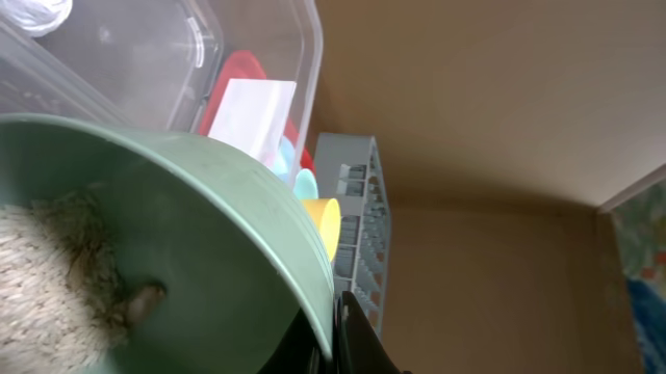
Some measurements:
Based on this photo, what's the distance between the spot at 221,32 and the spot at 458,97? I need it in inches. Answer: The distance is about 20.2 inches.
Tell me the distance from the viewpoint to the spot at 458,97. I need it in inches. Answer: About 26.5 inches from the camera.
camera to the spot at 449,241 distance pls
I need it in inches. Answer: I'd say 40.1 inches.
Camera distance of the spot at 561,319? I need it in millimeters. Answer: 879 millimeters or so.
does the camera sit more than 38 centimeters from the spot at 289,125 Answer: Nope.
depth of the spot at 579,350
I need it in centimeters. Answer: 84.2 centimeters or so.
